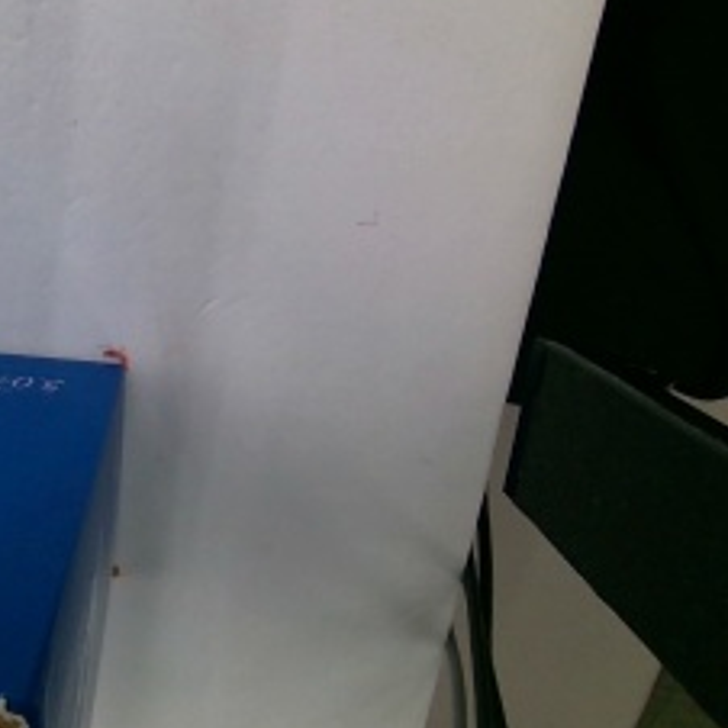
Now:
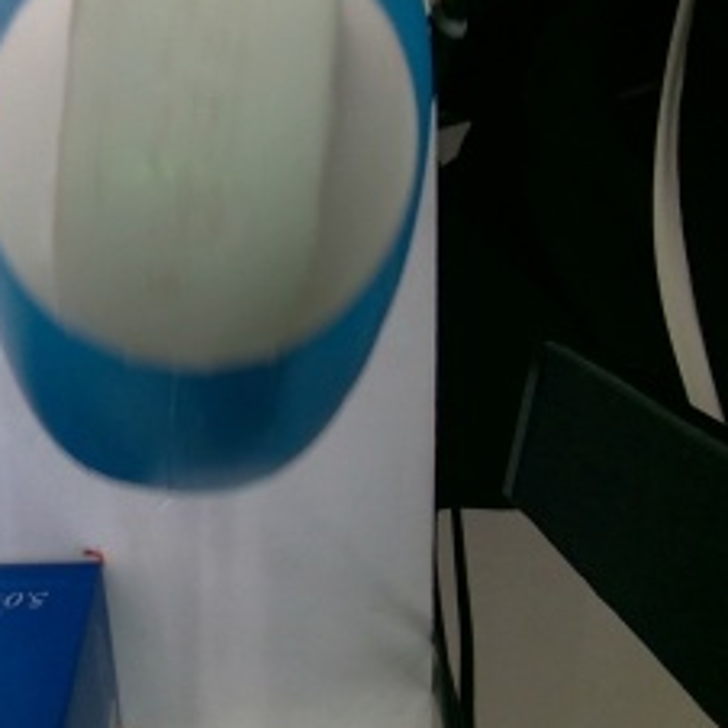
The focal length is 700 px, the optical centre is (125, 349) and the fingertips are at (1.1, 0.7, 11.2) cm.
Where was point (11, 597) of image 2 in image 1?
[19, 380]
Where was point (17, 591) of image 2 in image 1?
[27, 375]
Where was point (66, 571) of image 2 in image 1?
[83, 367]
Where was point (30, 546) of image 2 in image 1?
[43, 337]
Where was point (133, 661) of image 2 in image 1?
[139, 490]
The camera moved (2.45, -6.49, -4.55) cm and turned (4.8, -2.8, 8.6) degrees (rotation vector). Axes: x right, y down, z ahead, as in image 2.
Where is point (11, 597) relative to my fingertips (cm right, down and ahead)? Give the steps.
Match in image 1: (19, 380)
Lens distortion: small
Without the rotation = (19, 380) rotated by (-4.8, 2.8, -8.6) degrees = (63, 452)
Shift in y = 452 − 597 = -145 px
Pixels from centre = 452 − 349 = 103 px
Depth = (focal length × move down − pixels from centre × move ahead) / shift = (700 × (-6.49) − 103 × (-4.55)) / (-145) = (-4543 − (-468.65)) / (-145) = -4074.35 / (-145) = 28.1 cm
Right of the camera = (x − centre x) × depth / focal length = (11 − 125) × 28.1 / 700 = -4.6 cm
Down from the camera = (y − centre y) × depth / focal length = (597 − 349) × 28.1 / 700 = 10.0 cm
From the fingertips = (right, down, depth) − fingertips = (-4.6, 10.0, 28.1) − (1.1, 0.7, 11.2) = (-5.7, 9.3, 16.9) cm
Would the fingertips close on that exact spot? no
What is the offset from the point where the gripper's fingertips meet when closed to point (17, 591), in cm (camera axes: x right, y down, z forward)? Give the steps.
Match in image 1: (27, 375)
Lens distortion: small
Without the rotation = (27, 375) rotated by (-4.8, 2.8, -8.6) degrees = (70, 445)
Shift in y = 445 − 591 = -146 px
Pixels from centre = 445 − 349 = 96 px
Depth = (focal length × move down − pixels from centre × move ahead) / shift = (700 × (-6.49) − 96 × (-4.55)) / (-146) = (-4543 − (-436.8)) / (-146) = -4106.2 / (-146) = 28.1 cm
Right of the camera = (x − centre x) × depth / focal length = (17 − 125) × 28.1 / 700 = -4.3 cm
Down from the camera = (y − centre y) × depth / focal length = (591 − 349) × 28.1 / 700 = 9.7 cm
From the fingertips = (right, down, depth) − fingertips = (-4.3, 9.7, 28.1) − (1.1, 0.7, 11.2) = (-5.4, 9.0, 16.9) cm
Would the fingertips close on that exact spot? no
